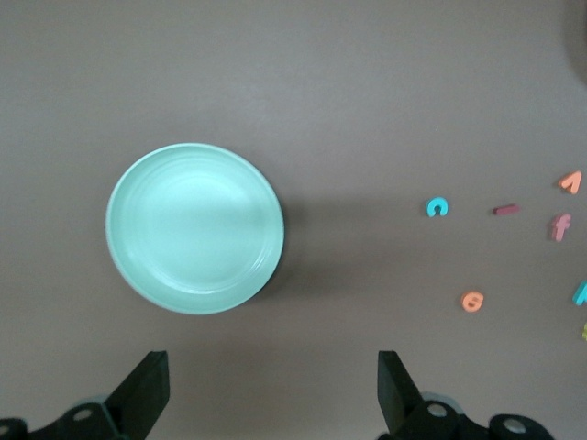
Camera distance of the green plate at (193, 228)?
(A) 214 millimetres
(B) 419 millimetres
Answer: B
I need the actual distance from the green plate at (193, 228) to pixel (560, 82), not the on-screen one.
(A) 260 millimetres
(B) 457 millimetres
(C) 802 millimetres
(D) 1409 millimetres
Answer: B
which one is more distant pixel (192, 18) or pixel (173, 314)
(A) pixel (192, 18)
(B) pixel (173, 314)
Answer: B
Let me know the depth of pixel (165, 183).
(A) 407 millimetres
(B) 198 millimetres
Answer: A
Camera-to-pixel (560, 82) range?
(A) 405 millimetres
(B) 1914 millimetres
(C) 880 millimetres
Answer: A
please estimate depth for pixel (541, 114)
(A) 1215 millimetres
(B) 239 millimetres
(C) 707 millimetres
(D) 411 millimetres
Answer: D
